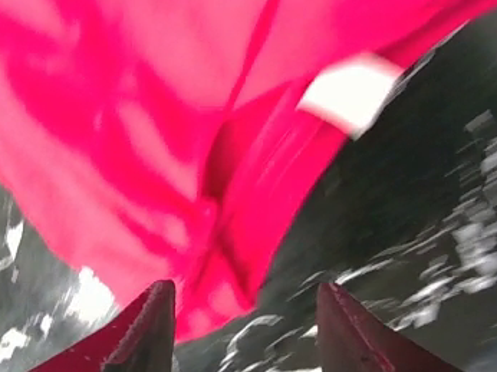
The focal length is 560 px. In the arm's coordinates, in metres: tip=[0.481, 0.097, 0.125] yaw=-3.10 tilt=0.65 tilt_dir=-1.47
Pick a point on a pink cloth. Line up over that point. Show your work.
Pink cloth: at (119, 33)
Going straight down, the gripper lands at: (258, 213)
Error right in the picture ≈ -0.056 m
Error up in the picture ≈ 0.075 m
Picture right, in the arm's axes = (cos(yaw), sin(yaw)) = (cos(-3.10), sin(-3.10)) = (-0.999, -0.042)
Picture up, in the arm's axes = (-sin(yaw), cos(yaw)) = (0.042, -0.999)
Move = error right × picture right + error up × picture up = -0.056 × (-0.999, -0.042) + 0.075 × (0.042, -0.999) = (0.059, -0.073) m
Target = tip + move = (0.481, 0.097) + (0.059, -0.073) = (0.540, 0.024) m
Length of the move = √(0.059² + (-0.073)²) = 0.094 m
Lined up to begin with (within 0.02 m)? 0.094 ≥ 0.02, so no
